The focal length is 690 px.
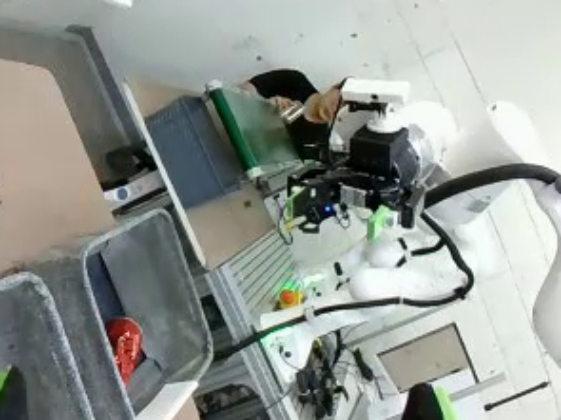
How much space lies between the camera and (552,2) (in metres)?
2.409

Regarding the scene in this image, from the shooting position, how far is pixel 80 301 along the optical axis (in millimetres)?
599

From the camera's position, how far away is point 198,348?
2.741 ft

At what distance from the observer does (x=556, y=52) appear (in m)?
2.398

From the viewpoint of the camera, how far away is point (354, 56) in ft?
8.668

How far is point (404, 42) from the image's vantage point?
2577 mm

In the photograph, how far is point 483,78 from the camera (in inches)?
97.45

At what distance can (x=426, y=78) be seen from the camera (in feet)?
8.358
